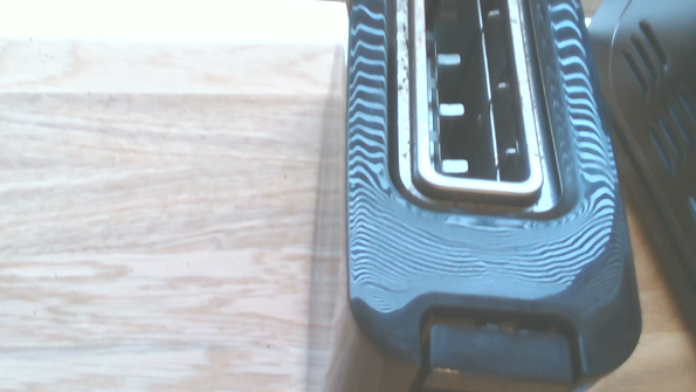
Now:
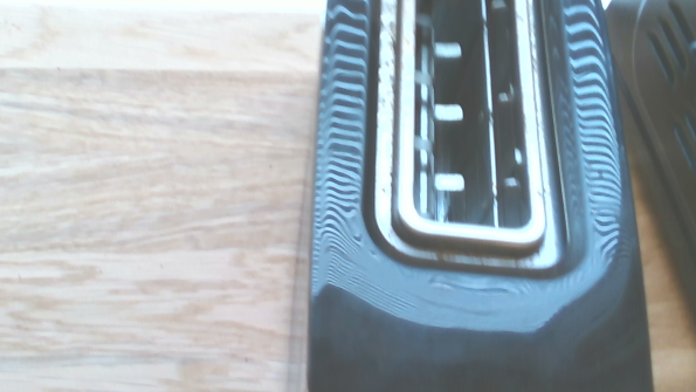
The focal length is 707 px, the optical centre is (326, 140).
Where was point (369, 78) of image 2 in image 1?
[388, 67]
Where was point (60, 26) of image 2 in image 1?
[89, 55]
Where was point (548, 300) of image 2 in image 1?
[546, 236]
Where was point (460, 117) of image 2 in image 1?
[462, 113]
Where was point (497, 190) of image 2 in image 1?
[498, 161]
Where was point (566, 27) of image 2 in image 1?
[552, 25]
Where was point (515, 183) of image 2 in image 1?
[514, 151]
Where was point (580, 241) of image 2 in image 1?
[572, 190]
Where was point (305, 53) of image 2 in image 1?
[314, 78]
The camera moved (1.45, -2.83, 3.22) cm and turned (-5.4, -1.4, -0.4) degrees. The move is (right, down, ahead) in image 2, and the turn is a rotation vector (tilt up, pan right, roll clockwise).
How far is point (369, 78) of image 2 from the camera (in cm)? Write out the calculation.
Same point in image 1: (388, 67)
Lens distortion: small
Corrected for the turn = (388, 67) rotated by (5.4, 1.4, 0.4) degrees = (407, -1)
Shift in y = -1 - 78 = -79 px
Pixels from centre = -1 - 140 = -141 px
Depth = (focal length * move down - pixels from centre * move ahead) / shift = (707 * (-2.83) - (-141) * 3.22) / (-79) = (-2000.81 - (-454.02)) / (-79) = -1546.79 / (-79) = 19.6 cm
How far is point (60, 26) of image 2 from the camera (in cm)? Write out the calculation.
Same point in image 1: (89, 55)
Lens distortion: small
Corrected for the turn = (89, 55) rotated by (5.4, 1.4, 0.4) degrees = (105, -14)
Shift in x = 105 - 60 = 45 px
Pixels from centre = 105 - 326 = -221 px
Depth = (focal length * move right - pixels from centre * move ahead) / shift = (707 * 1.45 - (-221) * 3.22) / 45 = (1025.15 - (-711.62)) / 45 = 1736.77 / 45 = 38.6 cm
